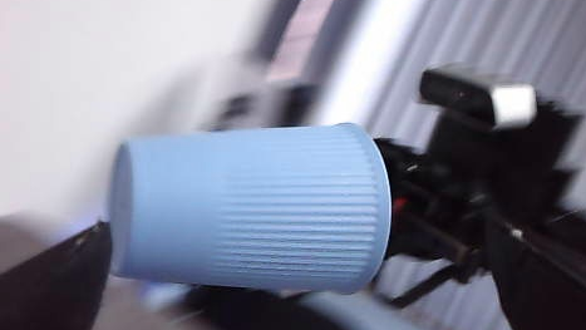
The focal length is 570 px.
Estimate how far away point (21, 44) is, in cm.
93.7
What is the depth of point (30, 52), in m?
0.960
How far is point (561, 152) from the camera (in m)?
0.370
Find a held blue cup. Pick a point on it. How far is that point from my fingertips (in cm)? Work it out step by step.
Where the fingertips would meet: pixel (300, 237), depth ≈ 13.3 cm
Held blue cup: pixel (251, 206), depth ≈ 23.9 cm
Ahead = object depth − fingertip depth = 23.9 − 13.3 = 10.6 cm
Right of the fingertips ≈ -2.0 cm
Down from the fingertips ≈ 0.9 cm
Straight-line distance = √(ahead² + right² + down²) = √(10.6² + (-2.0)² + 0.9²) = 10.8 cm
